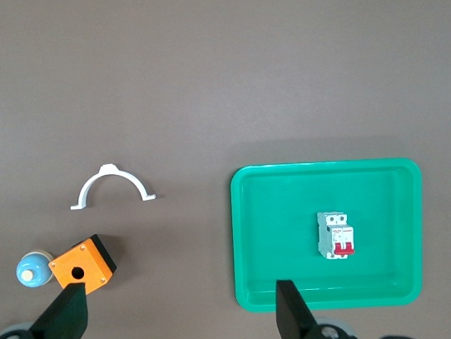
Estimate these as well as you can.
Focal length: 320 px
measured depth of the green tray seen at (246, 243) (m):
0.590
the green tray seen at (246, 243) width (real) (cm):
33.2
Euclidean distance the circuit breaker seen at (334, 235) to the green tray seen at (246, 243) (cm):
15.4
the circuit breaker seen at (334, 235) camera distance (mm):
519
